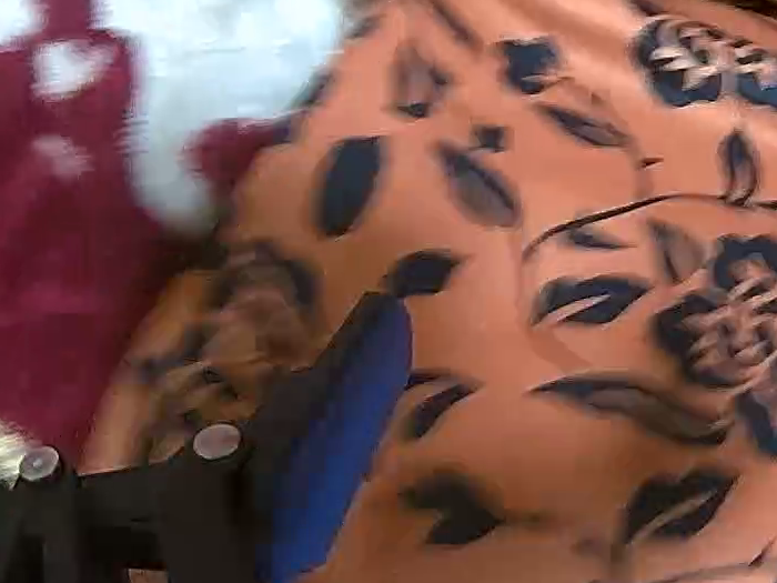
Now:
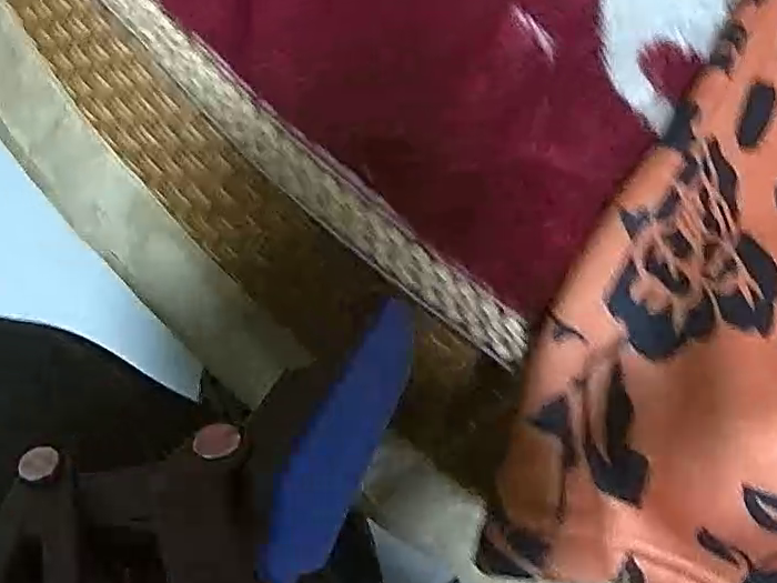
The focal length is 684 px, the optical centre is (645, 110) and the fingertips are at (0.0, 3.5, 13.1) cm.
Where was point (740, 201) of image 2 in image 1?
[321, 309]
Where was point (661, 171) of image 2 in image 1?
[179, 305]
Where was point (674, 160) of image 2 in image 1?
[199, 286]
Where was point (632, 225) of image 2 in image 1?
[152, 379]
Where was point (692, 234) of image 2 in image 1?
[237, 374]
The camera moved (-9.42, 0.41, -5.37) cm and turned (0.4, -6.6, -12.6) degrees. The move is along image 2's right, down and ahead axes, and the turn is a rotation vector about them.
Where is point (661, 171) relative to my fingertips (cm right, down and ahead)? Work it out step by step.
Match in image 1: (179, 305)
Lens distortion: too large to triangulate
Depth: about 18.1 cm
Right of the camera = (x - centre x) * depth / focal length = (661 - 645) * 18.1 / 684 = 0.4 cm
Down from the camera = (y - centre y) * depth / focal length = (171 - 110) * 18.1 / 684 = 1.6 cm
From the fingertips = (right, down, depth) - fingertips = (0.4, 1.6, 18.1) - (0.0, 3.5, 13.1) = (0.4, -1.9, 5.0) cm
Would the fingertips close on that exact spot? no
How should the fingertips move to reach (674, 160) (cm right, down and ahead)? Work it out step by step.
Match in image 1: (199, 286)
Lens distortion: too large to triangulate
Depth: about 18.4 cm
Right of the camera = (x - centre x) * depth / focal length = (674 - 645) * 18.4 / 684 = 0.8 cm
Down from the camera = (y - centre y) * depth / focal length = (160 - 110) * 18.4 / 684 = 1.3 cm
From the fingertips = (right, down, depth) - fingertips = (0.8, 1.3, 18.4) - (0.0, 3.5, 13.1) = (0.8, -2.2, 5.3) cm
Would the fingertips close on that exact spot? no
